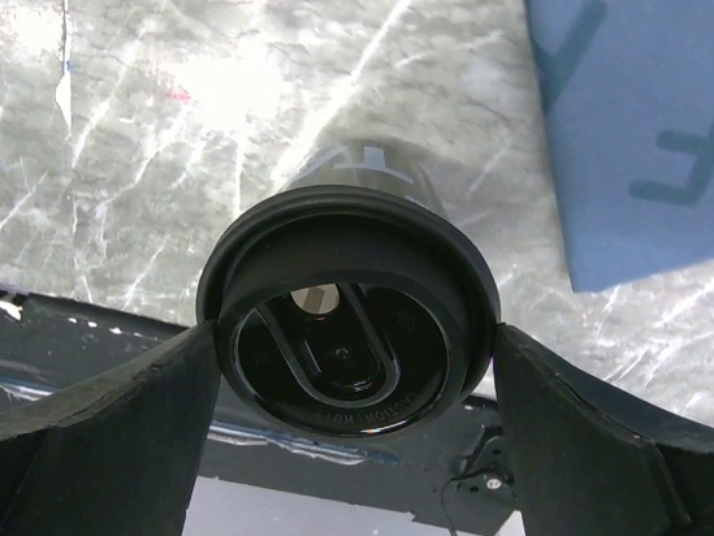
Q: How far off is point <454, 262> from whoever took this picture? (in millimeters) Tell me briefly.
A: The depth is 140 mm.
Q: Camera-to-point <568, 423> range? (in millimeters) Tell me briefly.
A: The depth is 91 mm.
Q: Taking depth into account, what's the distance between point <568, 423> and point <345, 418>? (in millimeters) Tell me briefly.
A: Approximately 79 mm.
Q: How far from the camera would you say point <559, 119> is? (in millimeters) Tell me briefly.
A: About 214 mm.
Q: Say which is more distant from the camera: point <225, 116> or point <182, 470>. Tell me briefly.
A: The farther one is point <225, 116>.
